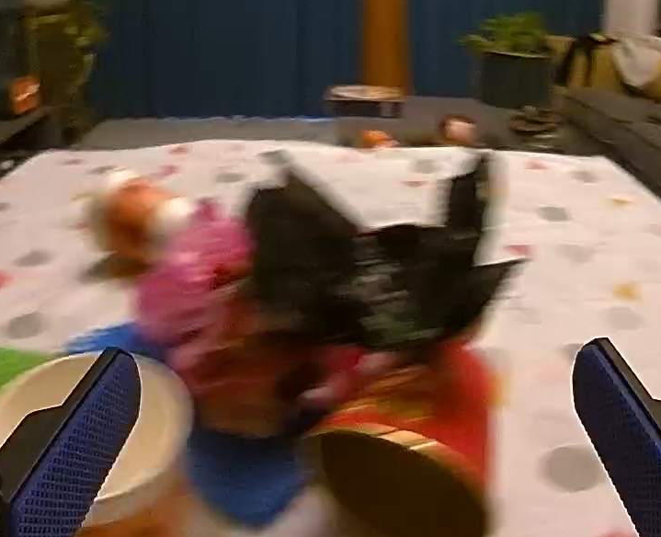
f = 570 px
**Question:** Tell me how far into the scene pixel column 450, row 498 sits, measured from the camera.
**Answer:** Approximately 20.7 cm.

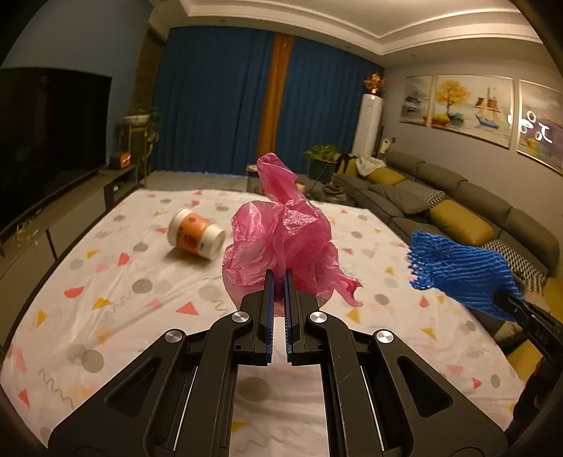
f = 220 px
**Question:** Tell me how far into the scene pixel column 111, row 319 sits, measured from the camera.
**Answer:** Approximately 18.8 cm.

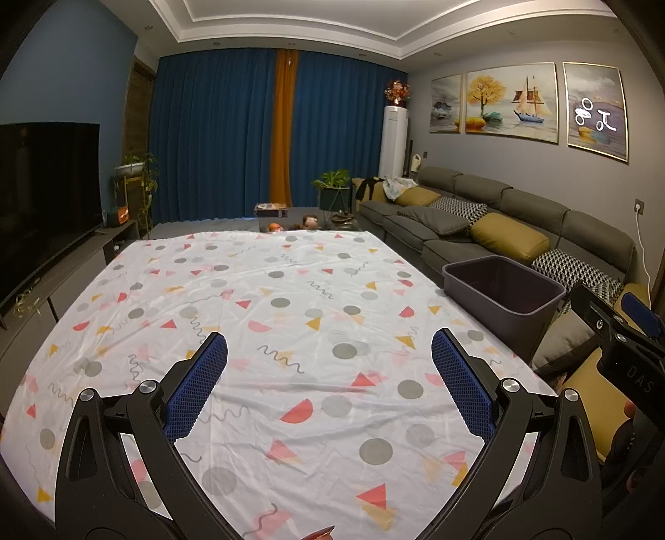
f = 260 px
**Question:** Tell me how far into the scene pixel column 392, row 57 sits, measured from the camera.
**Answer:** Approximately 254.0 cm.

